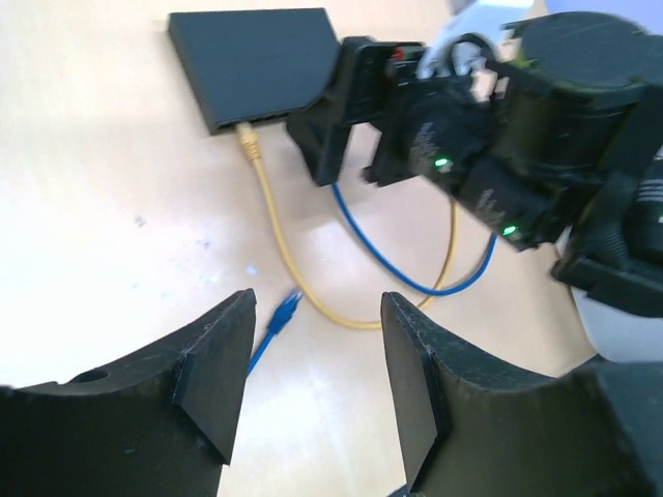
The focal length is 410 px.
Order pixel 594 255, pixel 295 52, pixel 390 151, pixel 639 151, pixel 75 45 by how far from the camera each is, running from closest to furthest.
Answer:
pixel 639 151, pixel 594 255, pixel 390 151, pixel 75 45, pixel 295 52

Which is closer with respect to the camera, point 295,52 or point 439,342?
point 439,342

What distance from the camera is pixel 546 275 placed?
1.755 feet

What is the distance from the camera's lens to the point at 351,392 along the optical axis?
0.367 metres

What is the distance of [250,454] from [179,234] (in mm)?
181

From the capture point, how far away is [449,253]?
45.7 centimetres

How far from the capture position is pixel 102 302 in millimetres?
287

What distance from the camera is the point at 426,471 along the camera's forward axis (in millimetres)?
85

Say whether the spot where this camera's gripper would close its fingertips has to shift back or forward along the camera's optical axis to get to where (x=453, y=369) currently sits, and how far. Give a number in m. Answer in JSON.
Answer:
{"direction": "back", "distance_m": 0.073}

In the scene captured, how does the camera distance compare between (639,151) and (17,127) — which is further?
(17,127)

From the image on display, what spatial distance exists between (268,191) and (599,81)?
26.0 centimetres

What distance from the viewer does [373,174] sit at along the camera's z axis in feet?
0.942

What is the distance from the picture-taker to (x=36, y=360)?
0.862 ft

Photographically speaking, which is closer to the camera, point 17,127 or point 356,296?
point 17,127

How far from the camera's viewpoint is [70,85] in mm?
304

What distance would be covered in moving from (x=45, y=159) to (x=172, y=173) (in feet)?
0.282

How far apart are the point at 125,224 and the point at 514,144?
0.884 ft

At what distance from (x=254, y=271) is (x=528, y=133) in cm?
23.7

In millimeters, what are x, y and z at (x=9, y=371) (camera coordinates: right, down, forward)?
(-207, 74, 255)

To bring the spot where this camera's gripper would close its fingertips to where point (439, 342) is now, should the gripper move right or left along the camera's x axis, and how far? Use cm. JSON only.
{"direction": "right", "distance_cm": 3.0}

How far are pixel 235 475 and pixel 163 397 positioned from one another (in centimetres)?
27.9

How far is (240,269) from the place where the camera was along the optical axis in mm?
340

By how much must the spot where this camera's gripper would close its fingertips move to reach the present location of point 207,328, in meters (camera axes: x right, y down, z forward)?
(-0.027, 0.003, -0.045)

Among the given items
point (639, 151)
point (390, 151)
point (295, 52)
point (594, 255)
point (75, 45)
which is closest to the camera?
point (639, 151)

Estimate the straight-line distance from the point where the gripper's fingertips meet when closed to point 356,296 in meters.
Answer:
0.243

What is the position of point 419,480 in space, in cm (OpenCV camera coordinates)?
(1.9, 5.2, 9.2)

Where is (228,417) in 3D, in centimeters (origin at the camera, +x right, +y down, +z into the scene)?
(-3.0, 4.6, 11.4)
